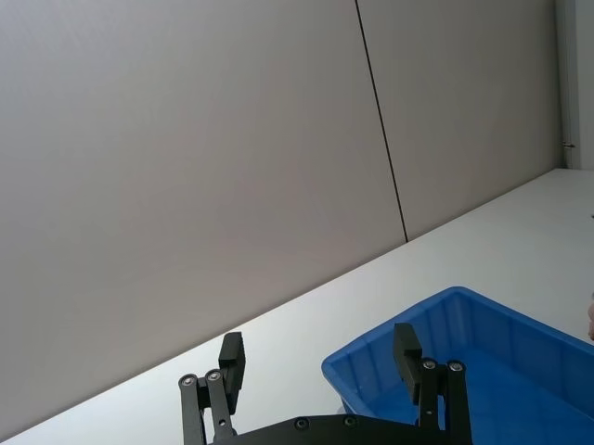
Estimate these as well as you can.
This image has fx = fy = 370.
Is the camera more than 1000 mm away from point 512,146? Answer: no
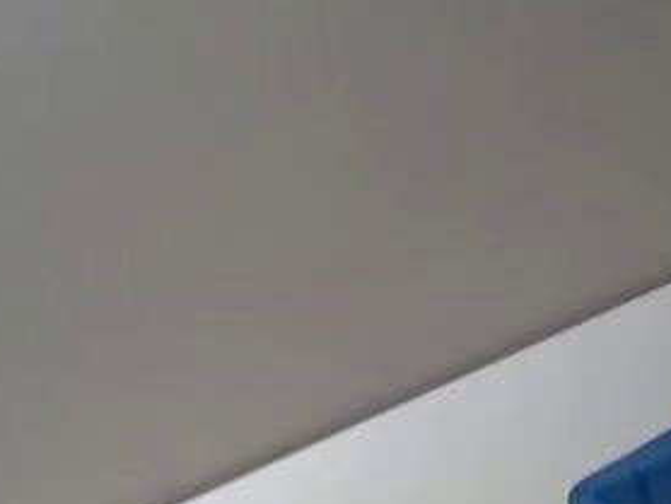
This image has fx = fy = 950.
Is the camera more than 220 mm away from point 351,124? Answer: yes
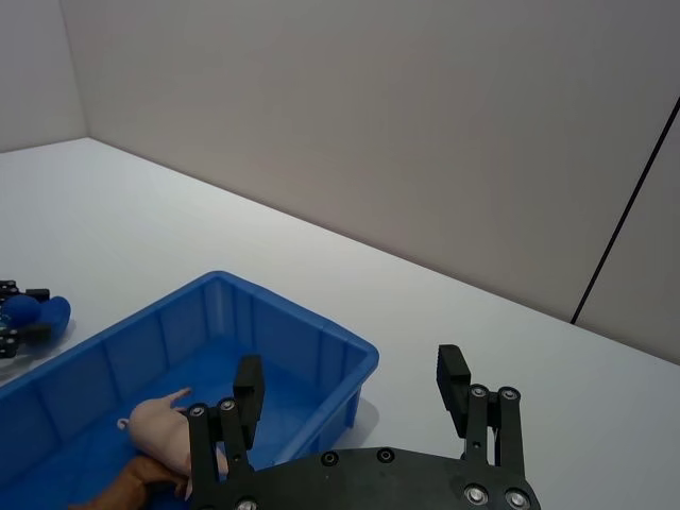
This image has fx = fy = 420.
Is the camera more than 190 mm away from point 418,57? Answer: yes
